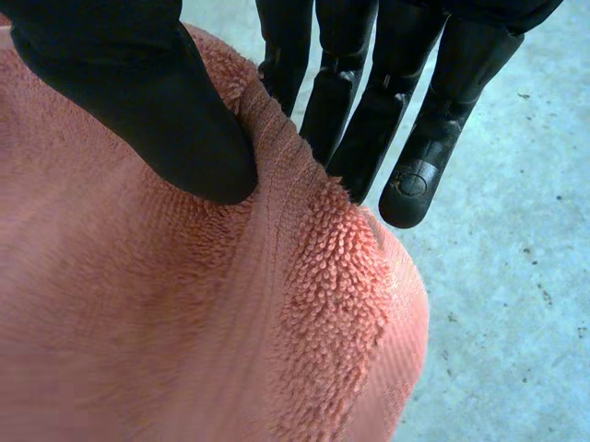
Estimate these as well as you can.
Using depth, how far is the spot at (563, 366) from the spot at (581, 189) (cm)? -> 30.0 cm
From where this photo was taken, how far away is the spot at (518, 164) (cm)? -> 63.3 cm
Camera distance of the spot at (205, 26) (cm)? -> 65.9 cm
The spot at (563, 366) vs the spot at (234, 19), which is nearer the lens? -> The spot at (563, 366)
